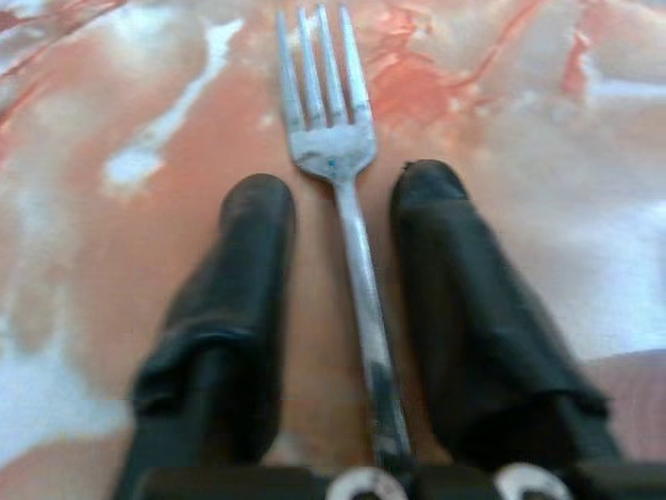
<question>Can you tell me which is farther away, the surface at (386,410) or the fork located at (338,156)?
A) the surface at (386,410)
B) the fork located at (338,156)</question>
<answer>B</answer>
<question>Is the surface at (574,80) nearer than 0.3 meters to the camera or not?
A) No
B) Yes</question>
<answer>B</answer>
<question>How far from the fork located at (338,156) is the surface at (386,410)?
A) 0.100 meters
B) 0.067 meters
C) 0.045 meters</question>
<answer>B</answer>
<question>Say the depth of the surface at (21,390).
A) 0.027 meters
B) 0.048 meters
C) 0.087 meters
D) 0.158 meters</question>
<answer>C</answer>
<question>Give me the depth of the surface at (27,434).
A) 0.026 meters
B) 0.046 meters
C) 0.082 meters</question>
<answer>C</answer>
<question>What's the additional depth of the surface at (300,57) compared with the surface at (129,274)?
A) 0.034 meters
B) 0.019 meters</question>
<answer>A</answer>
